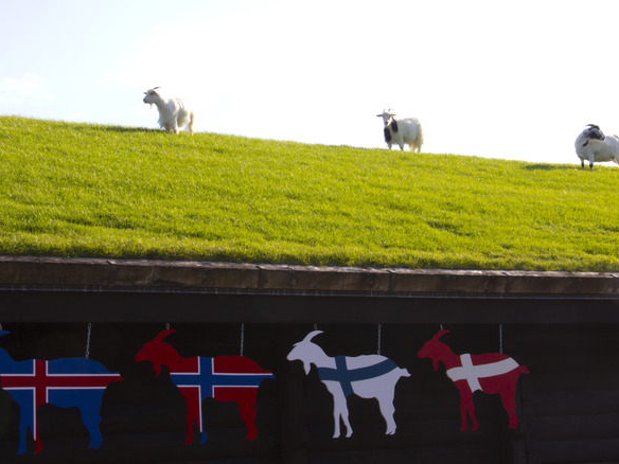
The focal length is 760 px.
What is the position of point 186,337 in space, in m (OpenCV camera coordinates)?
(-0.98, 0.84, 6.09)

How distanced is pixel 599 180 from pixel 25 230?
12.1 metres

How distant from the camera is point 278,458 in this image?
621 centimetres

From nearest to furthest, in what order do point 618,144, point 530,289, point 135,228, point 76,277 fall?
point 76,277 < point 530,289 < point 135,228 < point 618,144

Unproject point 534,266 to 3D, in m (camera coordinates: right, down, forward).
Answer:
(2.31, 0.35, 7.75)

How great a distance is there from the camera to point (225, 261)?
668 cm

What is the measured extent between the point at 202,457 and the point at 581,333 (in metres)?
3.73

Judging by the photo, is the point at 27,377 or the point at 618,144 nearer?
the point at 27,377

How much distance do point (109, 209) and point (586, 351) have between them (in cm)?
510

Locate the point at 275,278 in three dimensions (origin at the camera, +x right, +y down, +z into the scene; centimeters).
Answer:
(-26, 35, 574)

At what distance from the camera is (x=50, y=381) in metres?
5.38

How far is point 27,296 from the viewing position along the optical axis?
5.23 meters

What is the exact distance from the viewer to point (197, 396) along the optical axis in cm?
571

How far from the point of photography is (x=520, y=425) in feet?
21.8

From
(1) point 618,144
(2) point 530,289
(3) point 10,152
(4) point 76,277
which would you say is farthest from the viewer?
(1) point 618,144

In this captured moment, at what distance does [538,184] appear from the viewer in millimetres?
14324

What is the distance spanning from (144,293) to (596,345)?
172 inches

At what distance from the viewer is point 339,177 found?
12.3 meters

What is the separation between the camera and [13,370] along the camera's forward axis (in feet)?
17.4

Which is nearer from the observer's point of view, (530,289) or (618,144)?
(530,289)

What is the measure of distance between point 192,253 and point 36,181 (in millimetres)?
3518

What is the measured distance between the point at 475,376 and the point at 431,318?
66cm

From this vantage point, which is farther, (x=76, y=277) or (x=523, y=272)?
(x=523, y=272)
